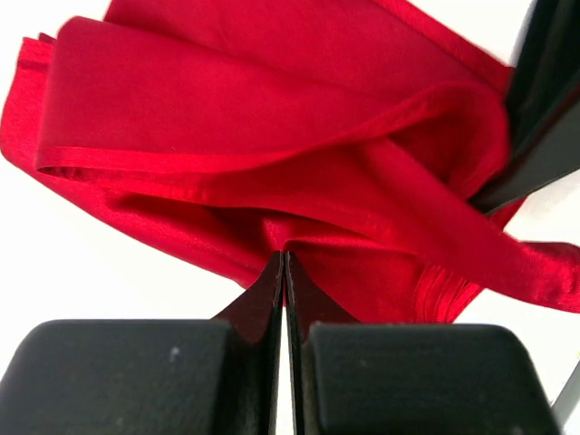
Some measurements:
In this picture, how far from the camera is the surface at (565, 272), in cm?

about 13.0 cm

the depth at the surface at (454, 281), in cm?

about 16.1 cm

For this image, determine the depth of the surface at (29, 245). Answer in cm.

about 21.8 cm

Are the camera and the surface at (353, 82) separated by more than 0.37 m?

no

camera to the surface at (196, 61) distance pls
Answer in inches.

about 6.5 in

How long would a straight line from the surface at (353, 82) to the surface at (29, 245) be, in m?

about 0.214 m

